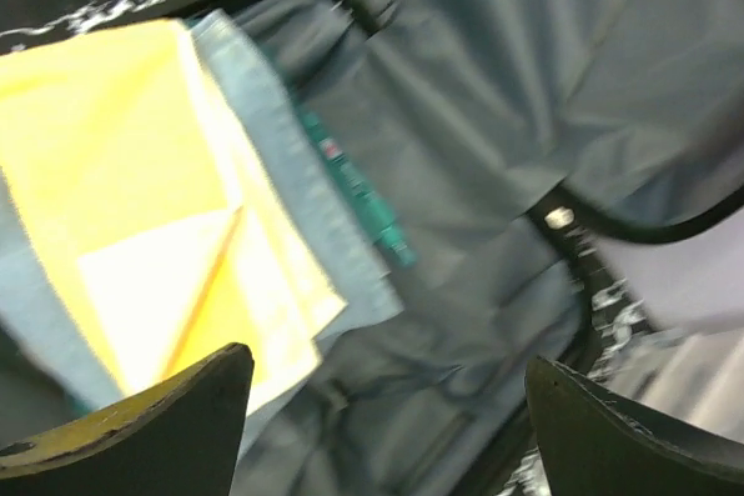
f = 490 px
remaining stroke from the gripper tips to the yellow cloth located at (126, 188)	15.6 centimeters
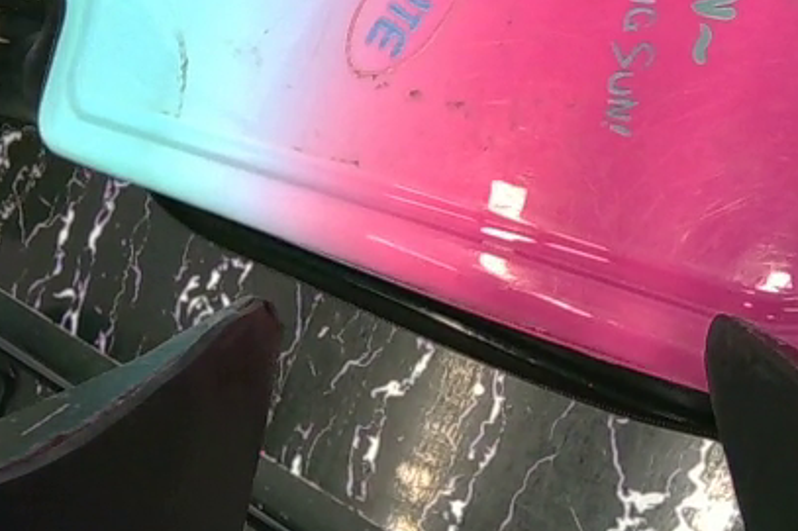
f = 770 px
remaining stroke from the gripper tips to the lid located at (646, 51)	9.0 centimeters
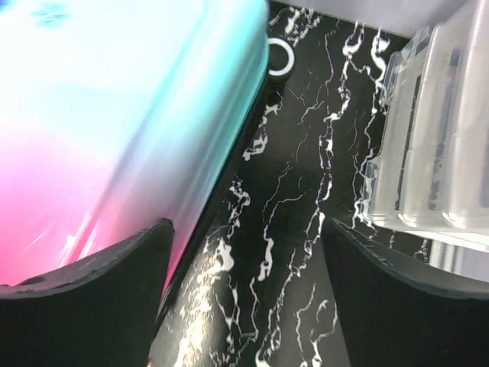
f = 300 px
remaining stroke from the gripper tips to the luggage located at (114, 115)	3.4 centimeters
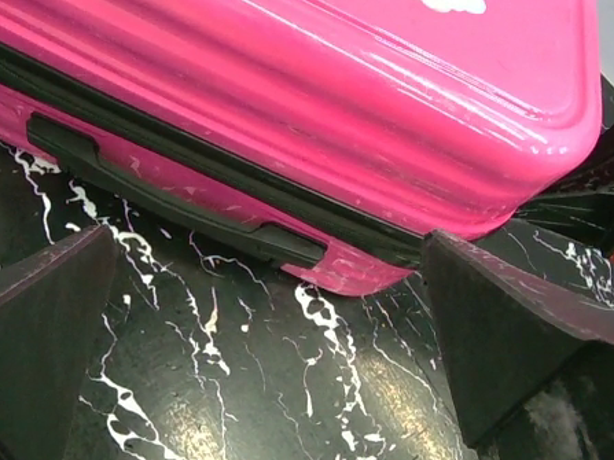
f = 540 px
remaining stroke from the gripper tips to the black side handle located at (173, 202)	14.1 centimeters
